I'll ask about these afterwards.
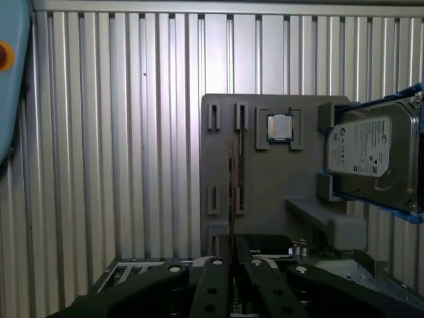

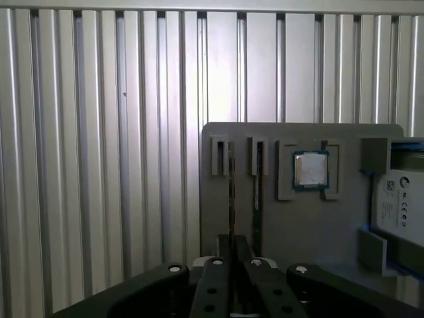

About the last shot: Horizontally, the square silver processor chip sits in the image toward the right.
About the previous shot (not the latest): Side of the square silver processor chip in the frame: right.
